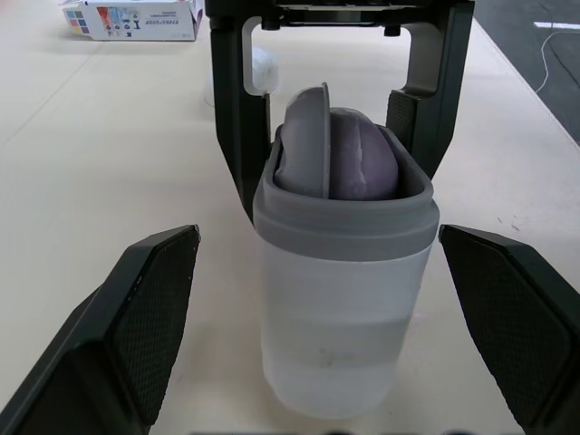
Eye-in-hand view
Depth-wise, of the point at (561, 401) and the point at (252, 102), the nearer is the point at (561, 401).
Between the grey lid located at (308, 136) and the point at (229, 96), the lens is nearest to the grey lid located at (308, 136).
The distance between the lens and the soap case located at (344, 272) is 0.077m.
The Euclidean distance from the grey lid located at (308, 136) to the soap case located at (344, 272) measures 0.031m.
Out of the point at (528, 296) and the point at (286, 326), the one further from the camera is the point at (286, 326).
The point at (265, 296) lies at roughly 0.091m from the camera.
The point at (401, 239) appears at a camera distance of 0.075m.
